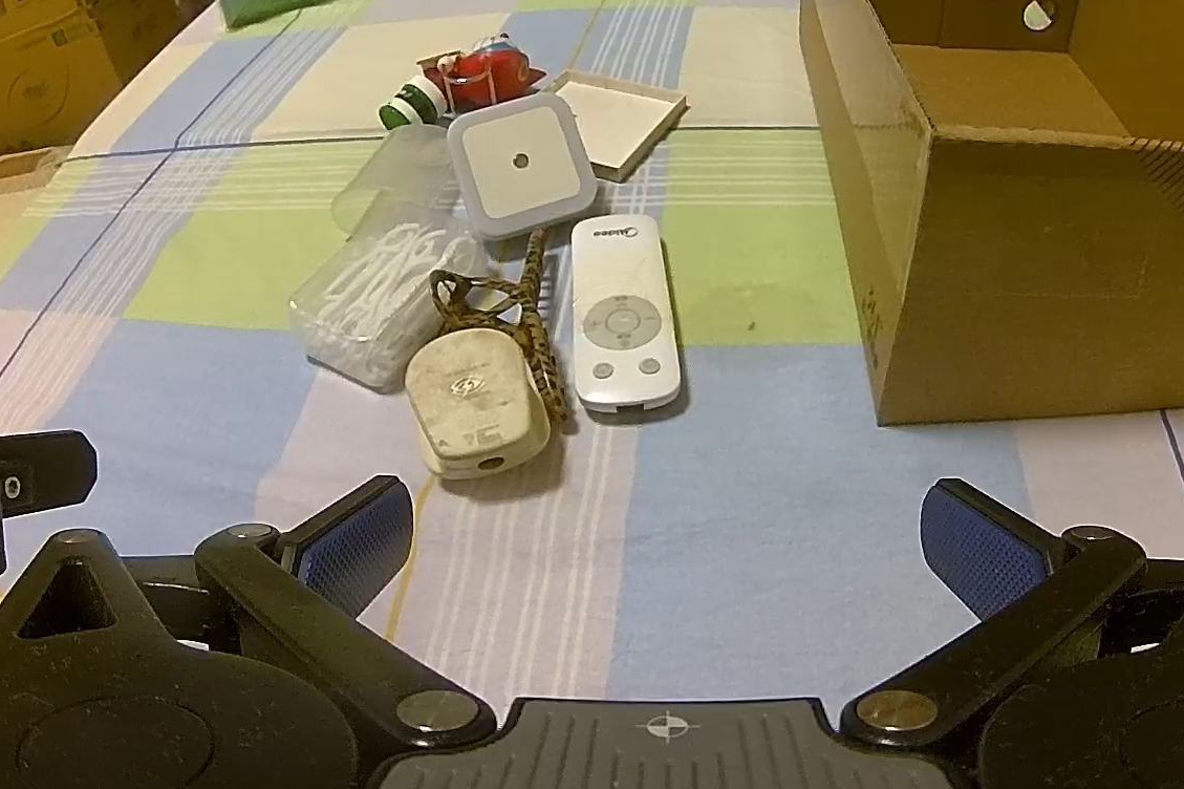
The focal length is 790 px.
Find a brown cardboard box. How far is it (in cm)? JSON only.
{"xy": [1131, 203], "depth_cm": 21.3}
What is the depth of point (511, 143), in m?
0.371
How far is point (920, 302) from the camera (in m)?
0.248
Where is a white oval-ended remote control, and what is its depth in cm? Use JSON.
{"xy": [624, 312], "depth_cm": 32.4}
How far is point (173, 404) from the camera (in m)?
0.311
